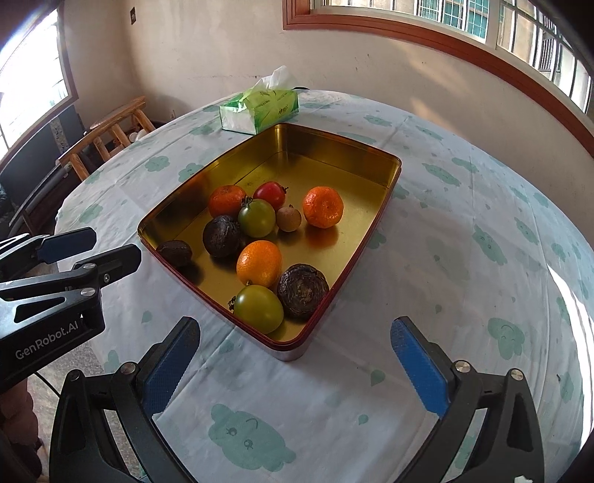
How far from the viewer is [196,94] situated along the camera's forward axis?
3.879ft

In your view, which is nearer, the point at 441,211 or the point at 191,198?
the point at 191,198

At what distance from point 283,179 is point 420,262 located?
18.7 cm

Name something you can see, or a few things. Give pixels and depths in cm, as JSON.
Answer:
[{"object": "cloud-print tablecloth", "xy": [464, 230], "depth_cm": 22.8}, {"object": "red tomato", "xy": [270, 193], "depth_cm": 22.5}, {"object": "gold tin tray", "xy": [334, 142], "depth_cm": 26.2}, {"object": "green tomato", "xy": [258, 308], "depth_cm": 15.0}]

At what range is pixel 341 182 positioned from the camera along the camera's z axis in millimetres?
272

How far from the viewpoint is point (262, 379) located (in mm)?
148

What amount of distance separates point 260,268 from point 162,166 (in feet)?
0.954

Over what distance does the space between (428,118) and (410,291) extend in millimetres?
707

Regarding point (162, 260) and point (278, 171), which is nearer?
point (162, 260)

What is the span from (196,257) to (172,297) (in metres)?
0.047

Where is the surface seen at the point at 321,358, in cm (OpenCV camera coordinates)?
(2.0, 7.9, 15.8)

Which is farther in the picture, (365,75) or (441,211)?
(365,75)

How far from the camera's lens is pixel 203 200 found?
23.8 centimetres

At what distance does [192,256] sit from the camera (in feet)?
0.694

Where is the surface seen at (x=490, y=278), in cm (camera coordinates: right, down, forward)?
(22.2, 2.9, 18.9)

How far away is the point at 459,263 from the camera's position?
0.202m

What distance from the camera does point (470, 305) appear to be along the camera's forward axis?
173mm

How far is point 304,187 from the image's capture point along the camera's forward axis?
10.50 inches
